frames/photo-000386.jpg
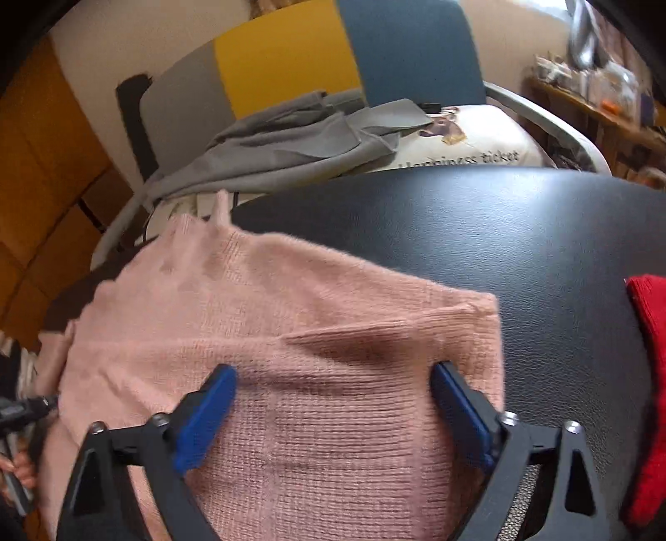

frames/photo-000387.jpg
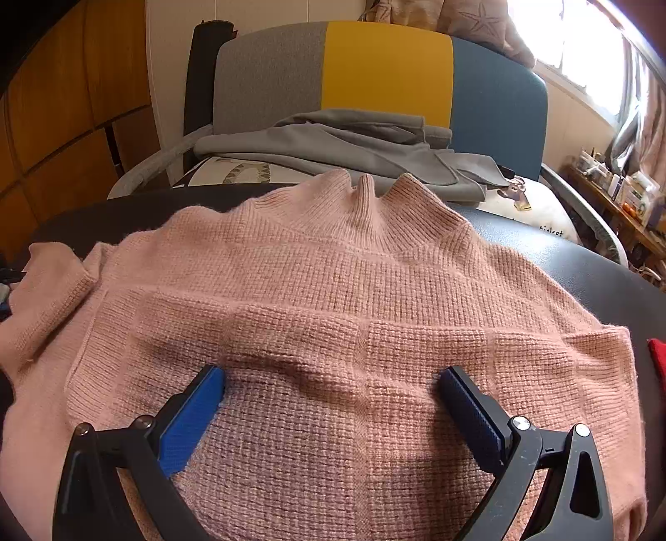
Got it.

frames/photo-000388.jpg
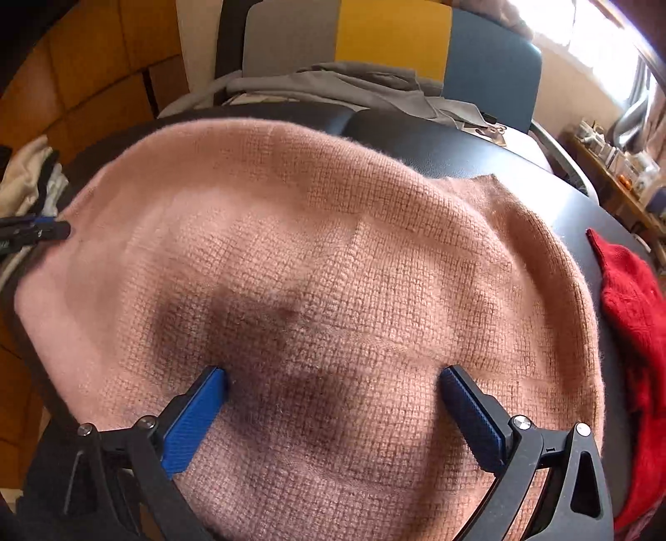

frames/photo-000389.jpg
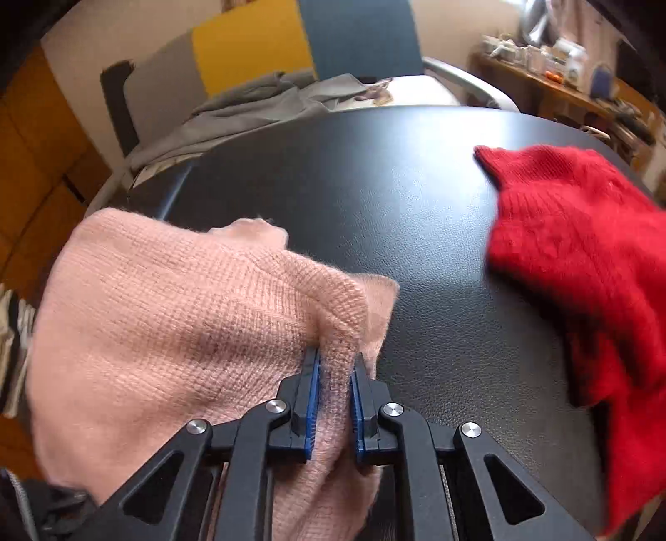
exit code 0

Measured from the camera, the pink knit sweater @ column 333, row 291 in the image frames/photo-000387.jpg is 15.1 cm away.
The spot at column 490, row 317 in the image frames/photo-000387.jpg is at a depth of 13.9 cm.
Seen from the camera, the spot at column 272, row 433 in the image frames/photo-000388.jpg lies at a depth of 9.0 cm.
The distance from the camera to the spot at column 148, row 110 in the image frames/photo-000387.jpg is 79.4 cm.
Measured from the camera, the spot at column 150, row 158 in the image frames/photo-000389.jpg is 66.6 cm away.
